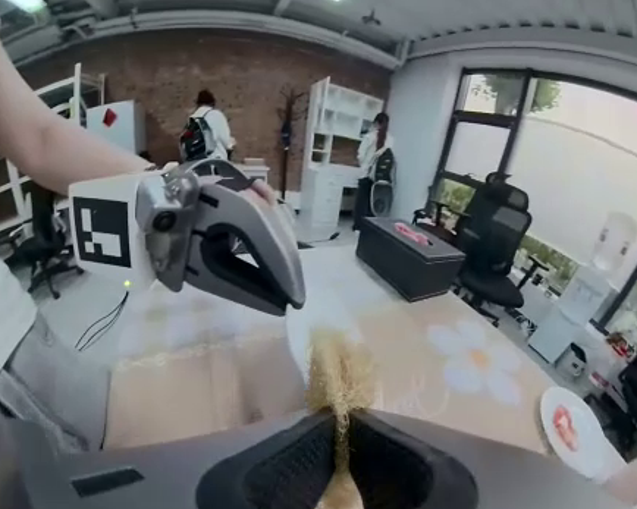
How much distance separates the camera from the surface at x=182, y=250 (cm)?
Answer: around 16.6 cm
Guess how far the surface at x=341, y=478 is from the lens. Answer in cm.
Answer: around 7.7 cm
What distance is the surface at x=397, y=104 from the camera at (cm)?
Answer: around 311.5 cm
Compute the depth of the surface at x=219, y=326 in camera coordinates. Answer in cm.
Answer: around 28.4 cm
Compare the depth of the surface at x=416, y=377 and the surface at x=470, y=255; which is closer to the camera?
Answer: the surface at x=416, y=377
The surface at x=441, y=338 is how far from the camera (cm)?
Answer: around 29.7 cm
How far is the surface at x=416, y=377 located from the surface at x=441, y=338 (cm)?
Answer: around 10.1 cm
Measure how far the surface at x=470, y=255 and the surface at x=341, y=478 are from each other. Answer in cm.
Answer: around 180.8 cm
